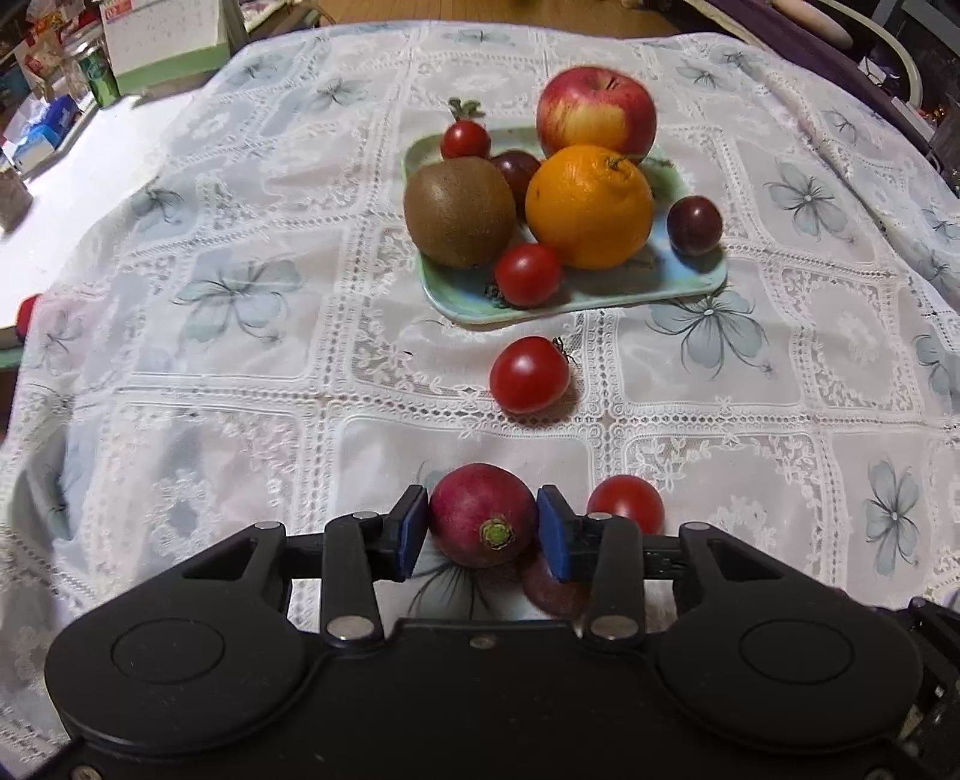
[INFO] the cherry tomato at <531, 372> grip opening: 0.038m
[INFO] real distance the apple at <588, 104> to the cherry tomato at <531, 372>: 0.159m
[INFO] viewer distance to the cherry tomato at <531, 372>: 0.197m
